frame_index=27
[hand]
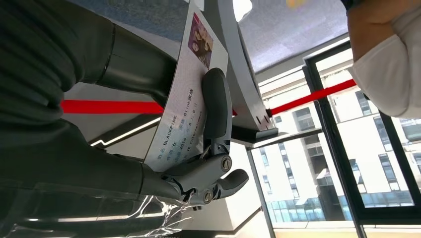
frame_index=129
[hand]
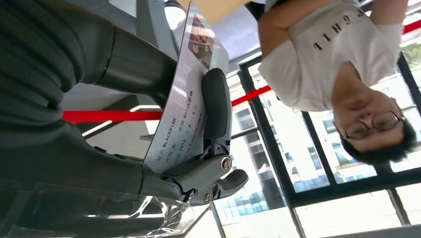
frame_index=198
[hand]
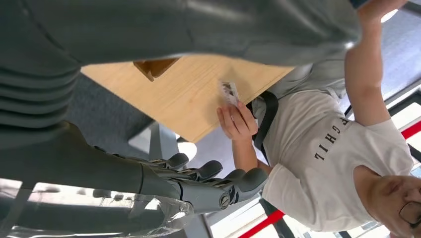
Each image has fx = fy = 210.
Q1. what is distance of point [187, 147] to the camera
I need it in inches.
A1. About 71.1 inches.

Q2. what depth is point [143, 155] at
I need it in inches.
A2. Approximately 66.7 inches.

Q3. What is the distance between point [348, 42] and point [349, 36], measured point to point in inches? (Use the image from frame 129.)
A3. It's about 0.7 inches.

